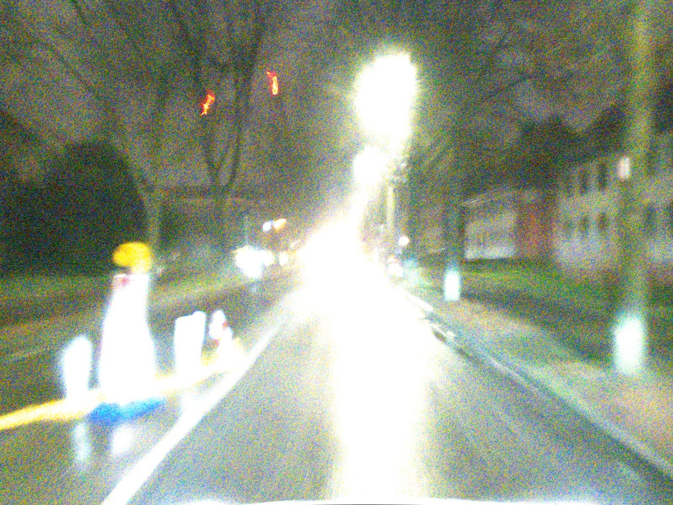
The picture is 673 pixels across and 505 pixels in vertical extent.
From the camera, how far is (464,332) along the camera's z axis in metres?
12.4

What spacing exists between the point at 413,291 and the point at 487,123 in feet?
21.8

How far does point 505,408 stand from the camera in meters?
6.76

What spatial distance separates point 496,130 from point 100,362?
13.8m

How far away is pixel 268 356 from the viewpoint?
954cm

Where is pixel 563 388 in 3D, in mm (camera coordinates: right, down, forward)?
(2388, 1364, 7054)

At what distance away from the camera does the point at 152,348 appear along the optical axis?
658 cm

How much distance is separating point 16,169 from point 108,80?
59.8 feet

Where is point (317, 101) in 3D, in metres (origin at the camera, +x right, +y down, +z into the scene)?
(-0.98, -7.40, 34.89)

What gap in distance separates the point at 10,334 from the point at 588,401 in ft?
30.6

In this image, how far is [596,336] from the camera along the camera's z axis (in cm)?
1046

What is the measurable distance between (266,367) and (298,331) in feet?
11.9

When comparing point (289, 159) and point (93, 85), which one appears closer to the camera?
point (93, 85)

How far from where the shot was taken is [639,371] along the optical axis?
7.02 metres

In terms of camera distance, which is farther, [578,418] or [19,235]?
[19,235]

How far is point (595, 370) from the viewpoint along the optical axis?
24.6ft

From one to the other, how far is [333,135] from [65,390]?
120ft

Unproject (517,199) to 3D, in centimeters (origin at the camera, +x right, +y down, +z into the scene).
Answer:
(1603, -447, 5966)

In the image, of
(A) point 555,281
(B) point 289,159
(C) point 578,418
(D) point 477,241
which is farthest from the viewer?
(D) point 477,241

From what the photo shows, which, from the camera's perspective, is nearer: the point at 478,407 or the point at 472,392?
the point at 478,407

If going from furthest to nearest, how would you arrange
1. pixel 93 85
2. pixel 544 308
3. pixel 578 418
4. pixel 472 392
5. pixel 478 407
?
pixel 93 85 > pixel 544 308 > pixel 472 392 > pixel 478 407 > pixel 578 418

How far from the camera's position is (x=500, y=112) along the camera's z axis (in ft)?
56.8

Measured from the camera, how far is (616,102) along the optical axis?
7417mm
